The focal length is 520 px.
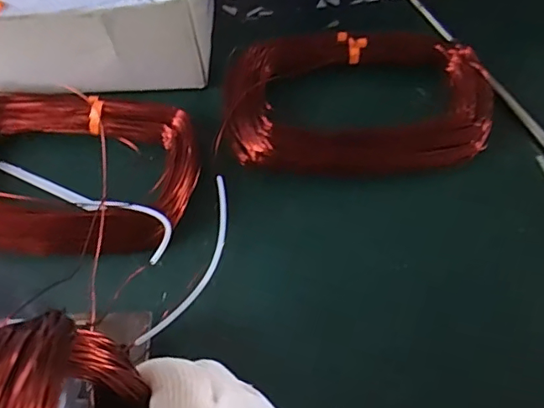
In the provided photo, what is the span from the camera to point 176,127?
351 millimetres

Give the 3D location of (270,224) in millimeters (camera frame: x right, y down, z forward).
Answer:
(-1, 13, 335)

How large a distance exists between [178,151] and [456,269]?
19.4 centimetres

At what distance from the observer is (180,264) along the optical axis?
0.326 metres

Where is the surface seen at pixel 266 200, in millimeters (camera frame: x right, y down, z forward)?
(-4, -2, 341)

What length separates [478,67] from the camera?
0.372m

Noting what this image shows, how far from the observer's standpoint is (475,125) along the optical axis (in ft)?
1.132

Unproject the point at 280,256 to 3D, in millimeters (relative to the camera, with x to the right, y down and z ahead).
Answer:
(6, 33, 329)

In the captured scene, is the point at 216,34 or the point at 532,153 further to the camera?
the point at 216,34

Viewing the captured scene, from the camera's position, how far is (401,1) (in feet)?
1.421

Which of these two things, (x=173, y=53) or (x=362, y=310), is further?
(x=173, y=53)

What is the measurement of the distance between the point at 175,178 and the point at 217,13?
17.6 centimetres

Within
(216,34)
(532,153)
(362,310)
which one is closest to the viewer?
(362,310)

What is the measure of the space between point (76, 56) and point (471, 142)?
0.890 feet

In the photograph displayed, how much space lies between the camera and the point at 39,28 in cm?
33.3

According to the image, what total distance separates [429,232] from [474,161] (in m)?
0.063

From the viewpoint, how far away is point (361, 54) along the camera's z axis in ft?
1.274

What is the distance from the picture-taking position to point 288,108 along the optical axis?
1.233 ft

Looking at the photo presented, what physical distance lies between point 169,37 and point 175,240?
0.440 feet

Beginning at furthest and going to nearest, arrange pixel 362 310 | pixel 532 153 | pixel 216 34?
pixel 216 34 → pixel 532 153 → pixel 362 310

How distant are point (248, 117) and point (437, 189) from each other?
0.136 m

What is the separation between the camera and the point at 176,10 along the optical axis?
0.328 metres
